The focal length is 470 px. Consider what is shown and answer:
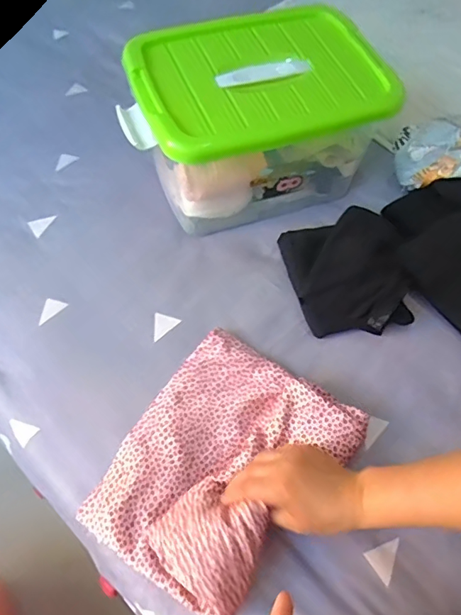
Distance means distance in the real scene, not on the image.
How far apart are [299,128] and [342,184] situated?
184 millimetres

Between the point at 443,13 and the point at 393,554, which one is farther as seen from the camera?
the point at 443,13

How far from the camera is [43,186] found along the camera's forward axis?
76.9cm

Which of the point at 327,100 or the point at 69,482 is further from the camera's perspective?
the point at 327,100

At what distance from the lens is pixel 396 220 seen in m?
0.705

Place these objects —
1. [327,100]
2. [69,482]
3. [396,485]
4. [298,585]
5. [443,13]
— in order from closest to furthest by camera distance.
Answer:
1. [396,485]
2. [298,585]
3. [69,482]
4. [327,100]
5. [443,13]

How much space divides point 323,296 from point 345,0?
79.2 cm

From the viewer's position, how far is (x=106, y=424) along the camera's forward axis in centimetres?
56.3

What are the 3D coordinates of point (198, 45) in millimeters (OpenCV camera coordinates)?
(-43, -353, 644)

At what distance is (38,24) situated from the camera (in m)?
1.043

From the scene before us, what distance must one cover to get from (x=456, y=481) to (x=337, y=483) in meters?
0.107

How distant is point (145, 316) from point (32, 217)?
0.259 m

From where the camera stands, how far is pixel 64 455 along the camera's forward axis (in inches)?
21.81

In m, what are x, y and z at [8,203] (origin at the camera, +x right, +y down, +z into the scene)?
(-0.352, -0.165, 0.753)

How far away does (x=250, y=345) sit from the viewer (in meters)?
0.622

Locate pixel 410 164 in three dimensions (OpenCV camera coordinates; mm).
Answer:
(270, -213, 711)

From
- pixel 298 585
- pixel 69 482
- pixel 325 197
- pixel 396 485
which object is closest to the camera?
pixel 396 485

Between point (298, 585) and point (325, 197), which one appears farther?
point (325, 197)

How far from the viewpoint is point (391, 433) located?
564mm

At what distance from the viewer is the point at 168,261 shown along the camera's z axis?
0.690 m

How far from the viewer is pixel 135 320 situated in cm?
63.8

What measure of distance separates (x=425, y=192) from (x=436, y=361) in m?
0.260

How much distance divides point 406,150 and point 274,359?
378 millimetres
